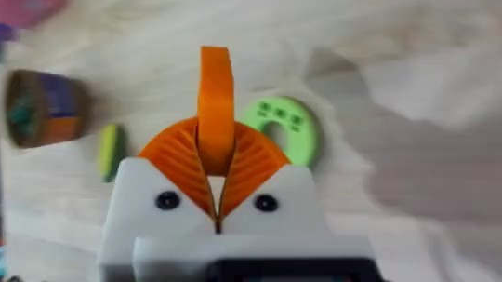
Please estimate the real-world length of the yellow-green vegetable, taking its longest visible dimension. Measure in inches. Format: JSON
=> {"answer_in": 3.6}
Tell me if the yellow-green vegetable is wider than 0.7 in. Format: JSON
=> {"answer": true}
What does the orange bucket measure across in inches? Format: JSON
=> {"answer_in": 5.8}
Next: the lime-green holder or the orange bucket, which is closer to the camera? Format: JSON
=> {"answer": "lime-green holder"}
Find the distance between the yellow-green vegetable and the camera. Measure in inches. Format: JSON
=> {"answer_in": 21.0}
